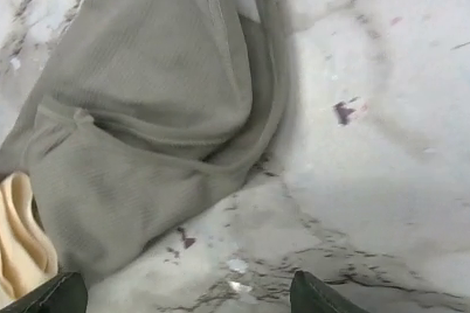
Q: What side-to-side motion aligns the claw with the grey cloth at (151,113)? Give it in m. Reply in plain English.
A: The side-to-side move that centers the gripper on the grey cloth at (151,113) is 0.014 m left.
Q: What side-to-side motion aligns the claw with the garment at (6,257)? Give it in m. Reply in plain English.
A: The side-to-side move that centers the gripper on the garment at (6,257) is 0.080 m left.
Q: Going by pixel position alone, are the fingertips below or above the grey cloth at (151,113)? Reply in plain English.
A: In the frame, the fingertips are below the grey cloth at (151,113).
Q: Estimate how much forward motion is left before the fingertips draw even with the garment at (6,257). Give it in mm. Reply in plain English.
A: The garment at (6,257) lies ahead of the gripper tips, along the gripper axis, by 35 mm.
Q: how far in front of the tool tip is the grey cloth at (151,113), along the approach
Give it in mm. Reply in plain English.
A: Along where the gripper points, the separation between its tips and the grey cloth at (151,113) is 60 mm.
